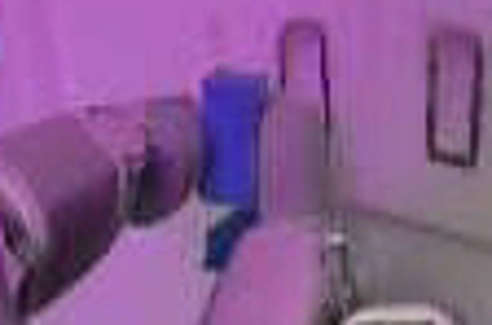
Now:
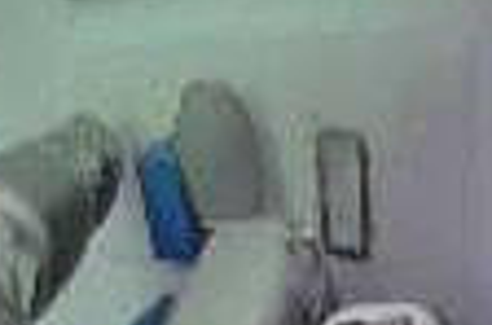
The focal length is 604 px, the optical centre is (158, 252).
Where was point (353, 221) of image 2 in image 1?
[461, 128]
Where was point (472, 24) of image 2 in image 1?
out of view
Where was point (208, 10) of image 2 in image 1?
out of view
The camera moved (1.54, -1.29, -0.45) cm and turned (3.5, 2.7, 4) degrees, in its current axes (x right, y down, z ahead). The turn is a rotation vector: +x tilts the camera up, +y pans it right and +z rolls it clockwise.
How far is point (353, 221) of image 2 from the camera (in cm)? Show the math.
Match in image 1: (461, 128)
Lens distortion: too large to triangulate
Estimated depth ~ 13.1 cm
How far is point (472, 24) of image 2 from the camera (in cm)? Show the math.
Match in image 1: out of view, so can't triangulate
Estimated depth ~ 9.9 cm
